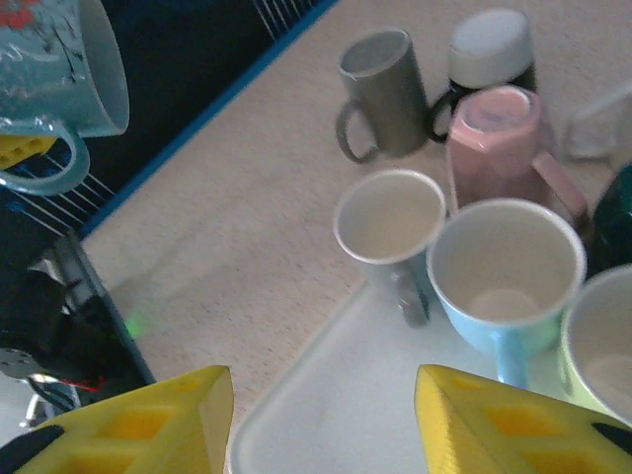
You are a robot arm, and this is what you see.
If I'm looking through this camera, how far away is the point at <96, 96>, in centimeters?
20.4

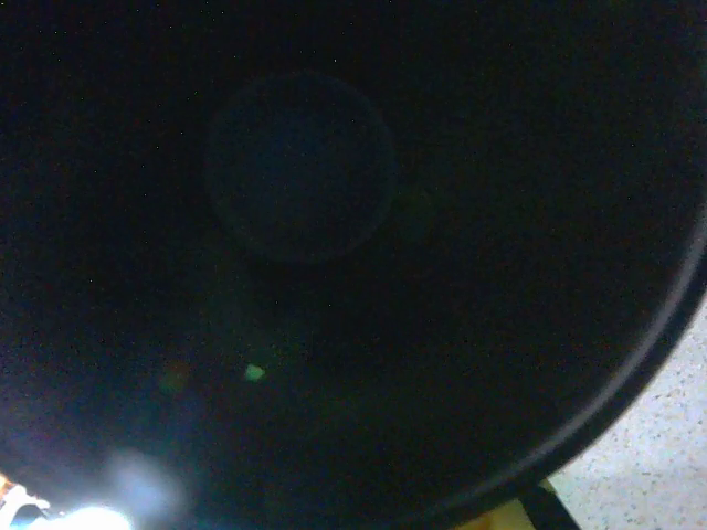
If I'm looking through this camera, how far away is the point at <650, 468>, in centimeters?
34.7

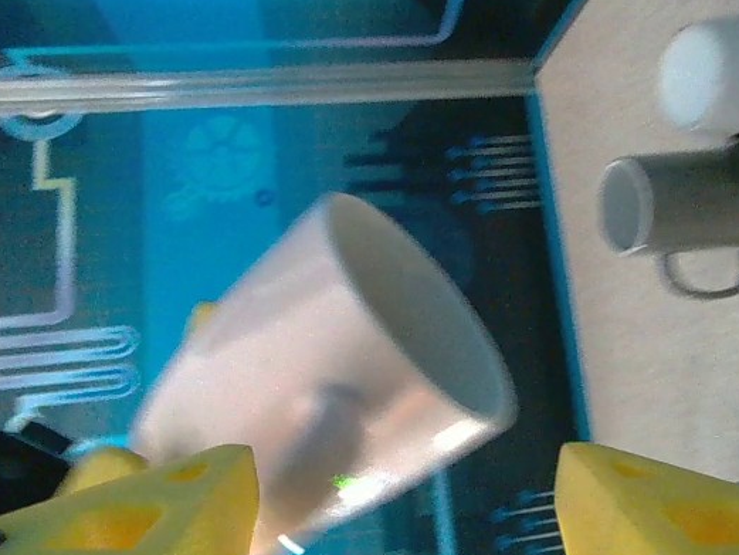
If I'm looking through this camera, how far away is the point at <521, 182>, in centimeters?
87.0

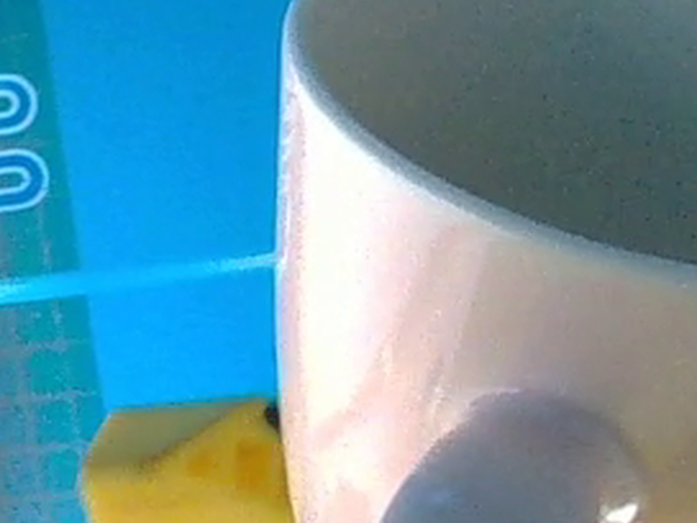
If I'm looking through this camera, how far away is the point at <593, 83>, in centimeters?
13.2

